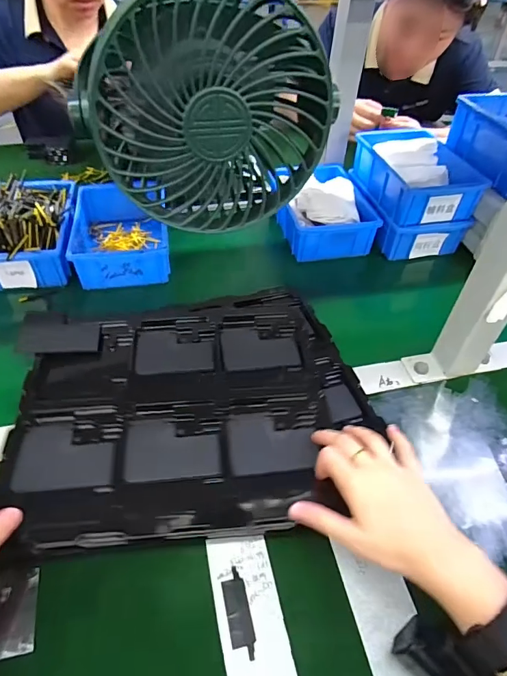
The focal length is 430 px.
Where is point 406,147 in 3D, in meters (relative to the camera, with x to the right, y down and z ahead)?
(0.258, -0.322, 0.739)

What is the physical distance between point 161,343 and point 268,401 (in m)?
0.153

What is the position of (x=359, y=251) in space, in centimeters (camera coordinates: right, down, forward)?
(17.0, -13.8, 69.8)

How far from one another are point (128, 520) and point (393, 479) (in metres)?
0.227

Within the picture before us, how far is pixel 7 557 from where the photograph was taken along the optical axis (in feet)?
1.213

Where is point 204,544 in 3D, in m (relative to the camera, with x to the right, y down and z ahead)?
(-0.044, 0.184, 0.379)

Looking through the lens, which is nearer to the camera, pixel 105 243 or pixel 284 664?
pixel 284 664

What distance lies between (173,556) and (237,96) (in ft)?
1.154

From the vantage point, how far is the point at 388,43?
0.944m

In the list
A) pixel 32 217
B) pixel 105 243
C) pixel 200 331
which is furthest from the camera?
pixel 105 243

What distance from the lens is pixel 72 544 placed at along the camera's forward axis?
0.350m

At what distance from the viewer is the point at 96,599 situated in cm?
34.4

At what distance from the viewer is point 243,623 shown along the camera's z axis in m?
0.340

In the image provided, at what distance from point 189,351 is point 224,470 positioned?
0.161 meters

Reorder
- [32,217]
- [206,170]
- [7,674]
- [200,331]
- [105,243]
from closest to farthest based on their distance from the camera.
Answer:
[206,170], [7,674], [200,331], [32,217], [105,243]

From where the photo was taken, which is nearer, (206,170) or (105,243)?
(206,170)

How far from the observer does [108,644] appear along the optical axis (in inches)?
12.83

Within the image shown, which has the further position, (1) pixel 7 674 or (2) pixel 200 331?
(2) pixel 200 331

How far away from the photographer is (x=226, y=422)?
1.464 feet

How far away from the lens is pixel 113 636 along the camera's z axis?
0.329 m

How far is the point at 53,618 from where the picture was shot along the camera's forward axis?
33.4cm

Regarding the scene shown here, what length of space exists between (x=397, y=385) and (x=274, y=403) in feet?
0.530
